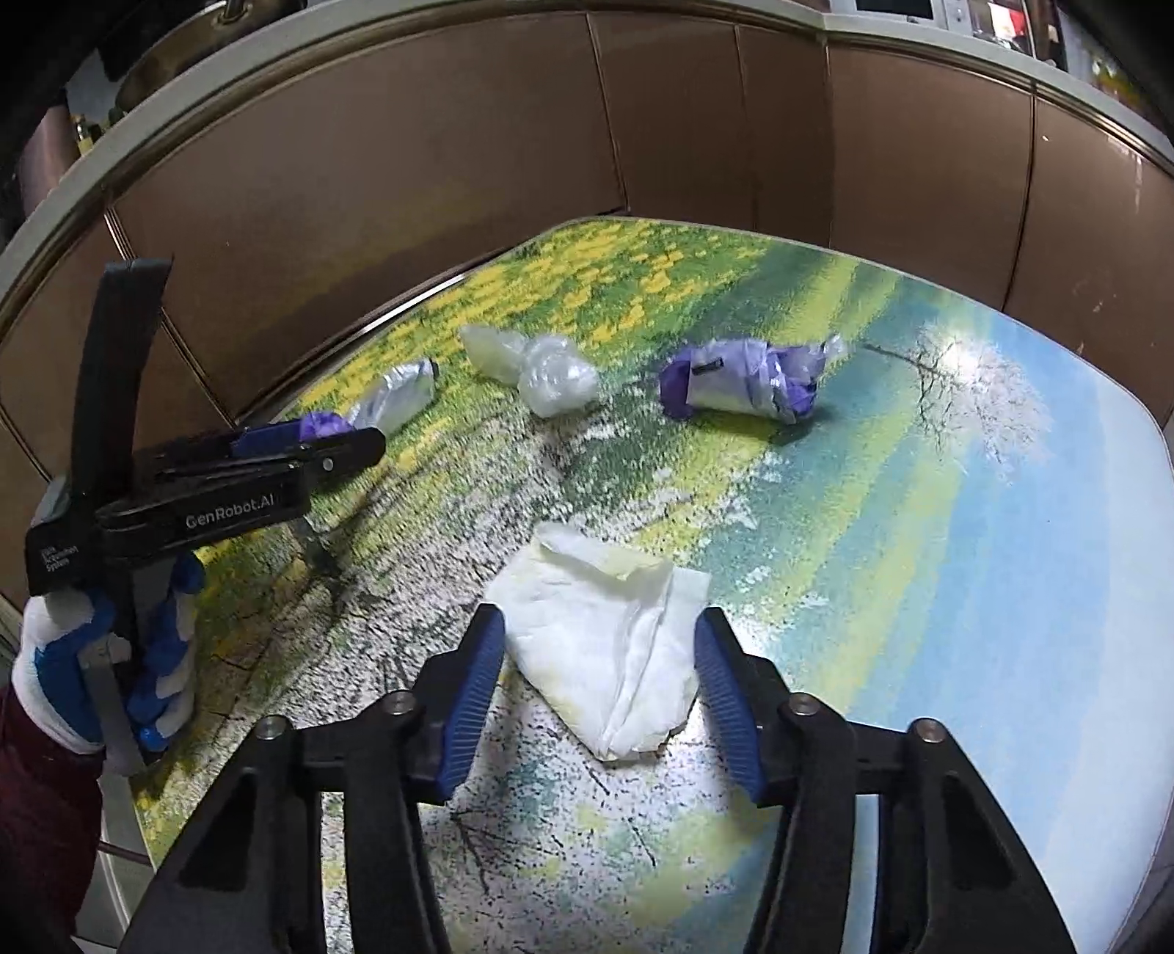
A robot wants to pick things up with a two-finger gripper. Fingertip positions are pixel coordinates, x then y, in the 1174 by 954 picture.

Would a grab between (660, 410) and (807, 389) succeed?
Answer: No

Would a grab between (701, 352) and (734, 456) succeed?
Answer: Yes

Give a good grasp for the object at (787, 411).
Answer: [[647, 397], [846, 394]]

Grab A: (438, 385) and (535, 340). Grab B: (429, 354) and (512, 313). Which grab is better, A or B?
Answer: A

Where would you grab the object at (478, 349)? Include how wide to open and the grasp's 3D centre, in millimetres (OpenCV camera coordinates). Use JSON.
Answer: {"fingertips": [[459, 370], [607, 375]], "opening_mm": 90, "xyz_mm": [-38, -66, 227]}

